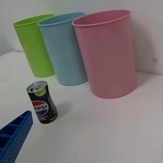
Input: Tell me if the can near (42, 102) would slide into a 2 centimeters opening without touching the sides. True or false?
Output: false
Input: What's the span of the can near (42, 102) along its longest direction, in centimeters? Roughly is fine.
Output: approximately 11 centimeters
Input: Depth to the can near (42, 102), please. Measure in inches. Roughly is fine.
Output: approximately 18 inches
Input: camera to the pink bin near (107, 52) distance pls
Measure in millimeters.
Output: approximately 463 millimeters
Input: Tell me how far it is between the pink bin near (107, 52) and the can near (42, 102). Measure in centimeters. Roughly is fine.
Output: approximately 20 centimeters
